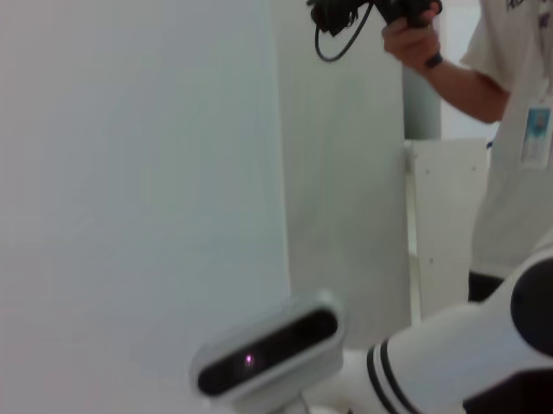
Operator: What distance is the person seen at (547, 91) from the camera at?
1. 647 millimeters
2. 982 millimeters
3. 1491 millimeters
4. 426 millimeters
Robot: 2
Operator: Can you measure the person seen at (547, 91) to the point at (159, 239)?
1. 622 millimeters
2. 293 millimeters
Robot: 1
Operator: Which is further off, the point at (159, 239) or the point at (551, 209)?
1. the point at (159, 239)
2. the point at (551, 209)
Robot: 2
